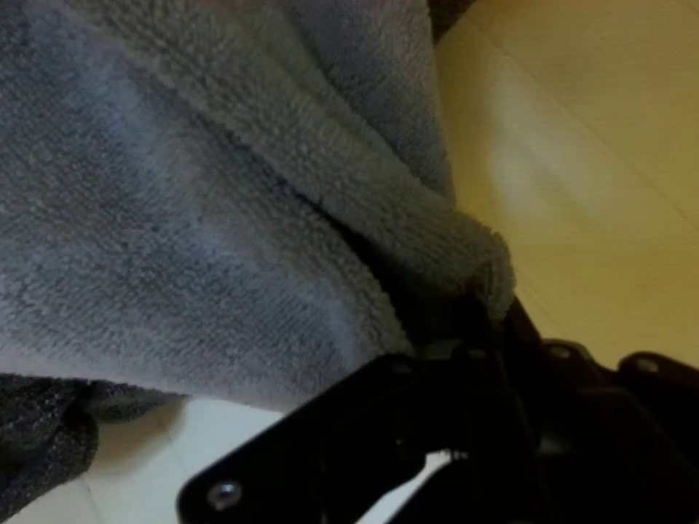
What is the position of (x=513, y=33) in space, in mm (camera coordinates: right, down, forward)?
(99, -138, 315)

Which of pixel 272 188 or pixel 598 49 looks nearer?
pixel 272 188

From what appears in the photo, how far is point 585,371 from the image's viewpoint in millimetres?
115

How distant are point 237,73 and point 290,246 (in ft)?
0.144

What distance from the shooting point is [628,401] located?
9.6 cm

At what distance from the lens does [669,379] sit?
0.357 feet

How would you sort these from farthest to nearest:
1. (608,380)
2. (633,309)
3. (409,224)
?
(633,309) > (409,224) > (608,380)

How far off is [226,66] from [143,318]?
0.242 ft

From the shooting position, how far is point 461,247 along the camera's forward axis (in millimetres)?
142

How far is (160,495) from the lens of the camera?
1.230 feet

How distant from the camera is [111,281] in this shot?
0.505 ft

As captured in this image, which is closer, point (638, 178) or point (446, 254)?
point (446, 254)

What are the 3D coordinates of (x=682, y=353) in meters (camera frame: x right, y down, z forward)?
(0.169, 0.046, 0.258)

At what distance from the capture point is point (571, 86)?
11.65 inches

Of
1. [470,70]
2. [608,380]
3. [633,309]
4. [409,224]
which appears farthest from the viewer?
[470,70]

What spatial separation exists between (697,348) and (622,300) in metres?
0.041

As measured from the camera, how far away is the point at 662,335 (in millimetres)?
262

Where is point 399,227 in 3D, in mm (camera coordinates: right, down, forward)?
(13, -9, 139)

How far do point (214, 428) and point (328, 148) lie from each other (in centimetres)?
28.1

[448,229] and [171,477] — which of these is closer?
[448,229]

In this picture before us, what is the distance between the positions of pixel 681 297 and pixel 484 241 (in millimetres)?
179

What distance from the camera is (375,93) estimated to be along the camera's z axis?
6.11 inches

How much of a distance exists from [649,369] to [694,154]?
20.7cm
